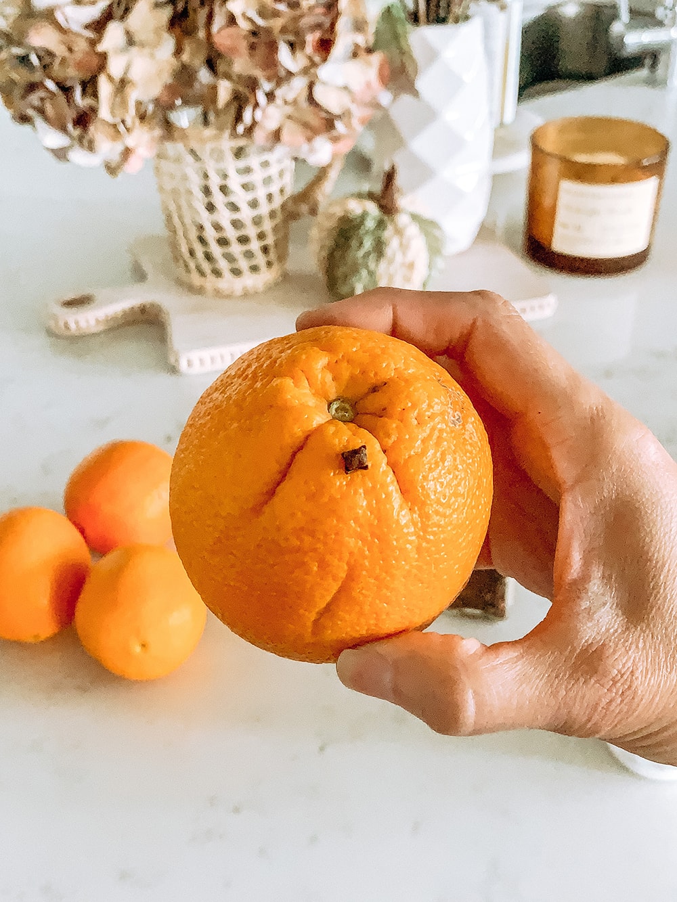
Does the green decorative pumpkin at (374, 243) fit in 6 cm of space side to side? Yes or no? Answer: No.
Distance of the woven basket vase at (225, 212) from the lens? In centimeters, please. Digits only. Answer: 85.6
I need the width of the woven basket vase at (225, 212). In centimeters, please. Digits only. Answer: 10.9
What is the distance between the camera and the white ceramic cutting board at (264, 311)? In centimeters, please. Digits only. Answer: 88.2
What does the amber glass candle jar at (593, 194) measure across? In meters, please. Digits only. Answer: 0.096
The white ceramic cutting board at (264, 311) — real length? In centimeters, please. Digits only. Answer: 35.4
